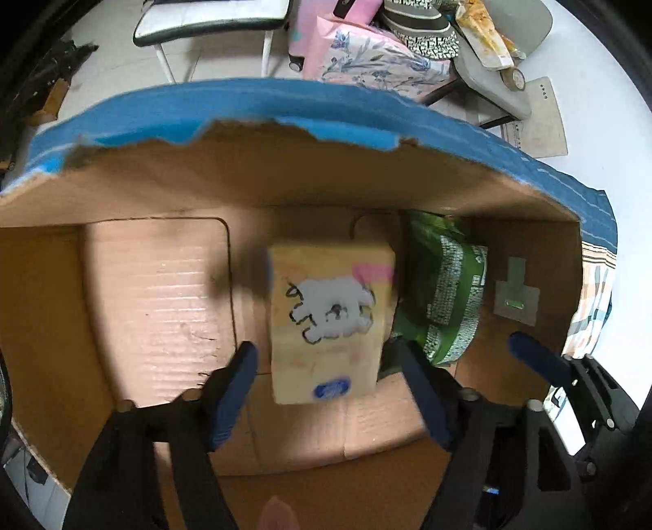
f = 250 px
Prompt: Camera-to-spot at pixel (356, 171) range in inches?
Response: Roughly 2.9 inches from the viewpoint.

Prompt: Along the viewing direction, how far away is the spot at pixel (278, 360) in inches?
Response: The depth is 4.8 inches.

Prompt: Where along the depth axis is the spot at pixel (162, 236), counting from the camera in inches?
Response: Maybe 5.0 inches.

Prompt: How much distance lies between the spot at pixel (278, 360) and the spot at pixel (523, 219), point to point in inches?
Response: Around 7.4 inches, point to point.

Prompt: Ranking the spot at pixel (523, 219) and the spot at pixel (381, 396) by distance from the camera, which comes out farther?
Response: The farther one is the spot at pixel (381, 396).

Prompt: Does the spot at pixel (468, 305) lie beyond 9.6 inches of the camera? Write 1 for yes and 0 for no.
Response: 0

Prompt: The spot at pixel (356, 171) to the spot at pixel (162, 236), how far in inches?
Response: Roughly 4.8 inches in a straight line.

